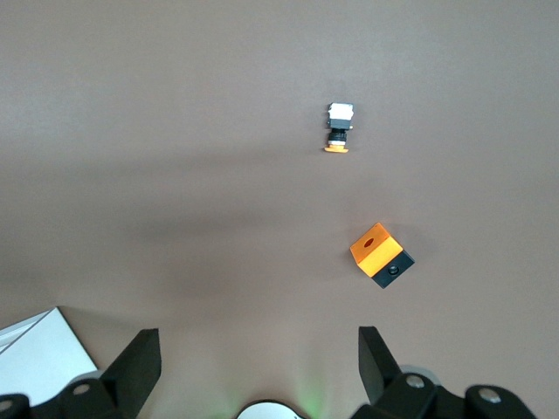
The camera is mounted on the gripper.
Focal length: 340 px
I need to know: is point x=297, y=345 over 90 centimetres from the camera? nope
Depth reading at point x=312, y=399? A rough figure will do. Say it as you would aloud. seventy-two centimetres
For this image, determine the depth of point x=423, y=346. A rough figure will do. Say it as you would aloud. sixty-eight centimetres
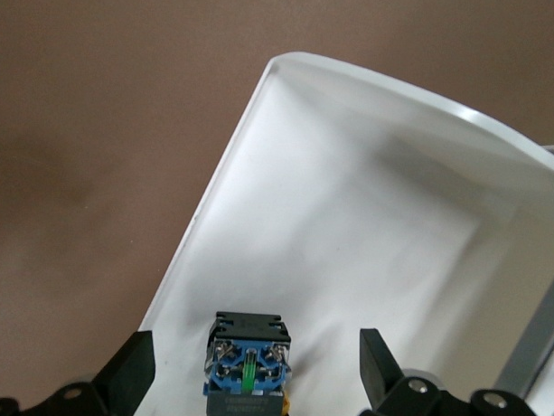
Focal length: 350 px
I need to know: is point x=377, y=370 over 25 centimetres from the camera? nope
Depth reading at point x=106, y=94? A rough figure will do. Say it as you would aloud. thirty-four centimetres
For this image, determine the depth of point x=515, y=143. A rough figure will do. Say it as you would aloud. thirteen centimetres
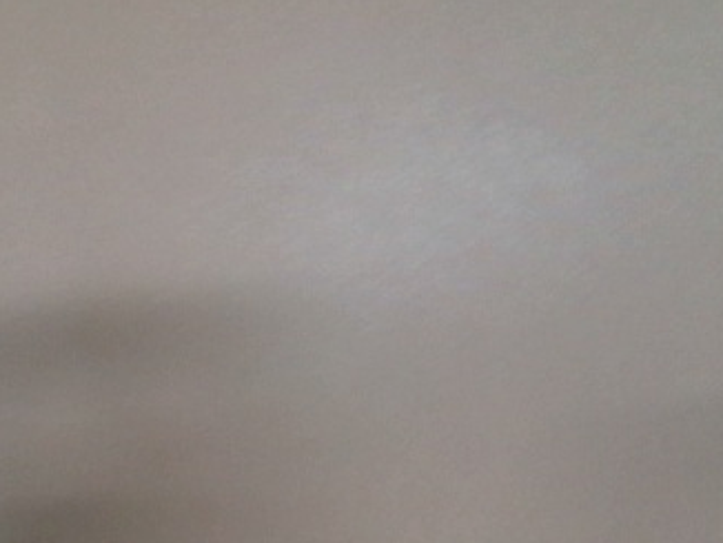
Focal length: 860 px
I need to know: is point x=608, y=107 over 27 centimetres from the camera? yep
Depth reading at point x=196, y=242? A rough figure will do. Say it as you would aloud. thirty-four centimetres
For this image, determine the depth of point x=460, y=262. A rough figure will do. Say it as you would aloud. thirty-six centimetres
